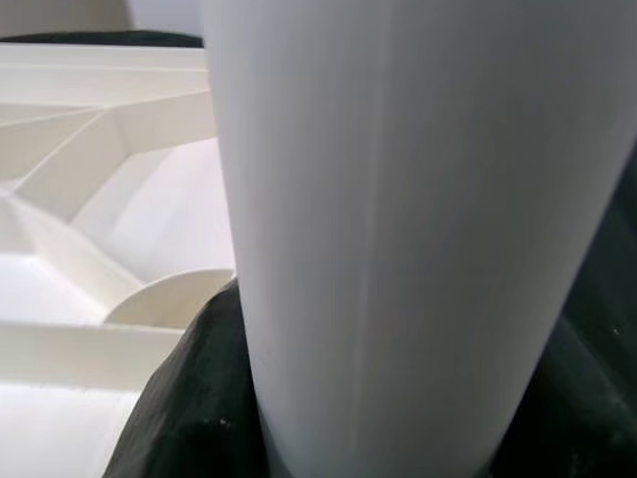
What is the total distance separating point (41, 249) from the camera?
0.214 meters

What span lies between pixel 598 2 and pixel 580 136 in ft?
0.037

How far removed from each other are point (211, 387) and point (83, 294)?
0.525 feet

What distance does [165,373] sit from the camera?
6.3 centimetres

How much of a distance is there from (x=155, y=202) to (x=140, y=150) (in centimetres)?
6.3

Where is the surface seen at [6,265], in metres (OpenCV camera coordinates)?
(-0.140, 0.012, 0.207)

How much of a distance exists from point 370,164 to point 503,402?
3.3cm

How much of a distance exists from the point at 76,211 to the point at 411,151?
0.248 metres

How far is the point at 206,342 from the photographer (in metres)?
0.064

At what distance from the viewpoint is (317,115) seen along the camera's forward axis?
41 millimetres

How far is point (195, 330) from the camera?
0.068m

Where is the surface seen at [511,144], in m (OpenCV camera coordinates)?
(0.017, -0.008, 0.040)

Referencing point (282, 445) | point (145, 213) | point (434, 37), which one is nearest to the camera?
point (434, 37)

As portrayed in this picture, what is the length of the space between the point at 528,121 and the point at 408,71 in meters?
0.012

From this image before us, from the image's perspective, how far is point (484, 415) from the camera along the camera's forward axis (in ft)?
0.175

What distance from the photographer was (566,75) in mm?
38

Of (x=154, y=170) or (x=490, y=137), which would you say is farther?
(x=154, y=170)

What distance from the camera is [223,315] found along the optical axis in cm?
6.8

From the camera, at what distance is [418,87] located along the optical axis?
0.038 meters

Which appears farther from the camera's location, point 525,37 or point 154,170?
point 154,170

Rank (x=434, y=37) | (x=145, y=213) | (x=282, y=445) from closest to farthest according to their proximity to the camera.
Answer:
1. (x=434, y=37)
2. (x=282, y=445)
3. (x=145, y=213)

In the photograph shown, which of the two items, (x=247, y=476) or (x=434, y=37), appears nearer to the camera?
(x=434, y=37)

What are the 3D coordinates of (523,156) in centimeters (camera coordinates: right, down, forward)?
(1.9, -0.7, 4.1)
